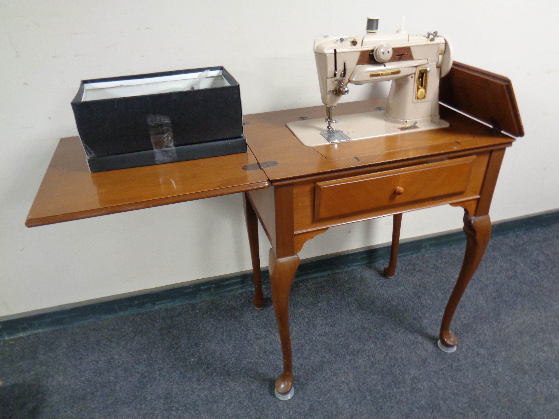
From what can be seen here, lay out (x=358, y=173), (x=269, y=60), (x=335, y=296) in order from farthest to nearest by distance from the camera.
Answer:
(x=335, y=296)
(x=269, y=60)
(x=358, y=173)

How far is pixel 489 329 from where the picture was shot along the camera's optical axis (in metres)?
1.65

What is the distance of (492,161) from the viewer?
120 cm

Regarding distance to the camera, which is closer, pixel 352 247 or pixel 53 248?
pixel 53 248

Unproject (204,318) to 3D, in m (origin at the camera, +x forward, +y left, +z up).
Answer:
(1.77, 0.33, -0.48)

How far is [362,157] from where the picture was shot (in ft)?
3.61

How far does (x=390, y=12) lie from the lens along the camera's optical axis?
59.1 inches

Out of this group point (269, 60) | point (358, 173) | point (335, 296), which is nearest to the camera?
point (358, 173)

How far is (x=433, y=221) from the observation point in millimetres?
2051

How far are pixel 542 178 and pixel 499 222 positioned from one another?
0.99 ft

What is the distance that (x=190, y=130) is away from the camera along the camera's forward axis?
109cm

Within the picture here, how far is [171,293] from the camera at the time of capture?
1.82m

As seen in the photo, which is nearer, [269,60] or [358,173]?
[358,173]

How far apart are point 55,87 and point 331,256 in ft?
4.38

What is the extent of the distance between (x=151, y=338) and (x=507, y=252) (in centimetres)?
179

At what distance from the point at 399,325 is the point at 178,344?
0.92 metres

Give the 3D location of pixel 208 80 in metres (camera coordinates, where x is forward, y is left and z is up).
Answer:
(1.28, 0.22, 0.41)

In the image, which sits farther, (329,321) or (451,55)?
(329,321)

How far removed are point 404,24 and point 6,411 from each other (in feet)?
6.71

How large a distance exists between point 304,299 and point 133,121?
1.14m

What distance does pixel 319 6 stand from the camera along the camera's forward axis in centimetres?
143

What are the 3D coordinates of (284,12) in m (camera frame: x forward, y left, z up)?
(1.42, -0.02, 0.69)

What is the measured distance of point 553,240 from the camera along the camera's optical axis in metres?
2.16
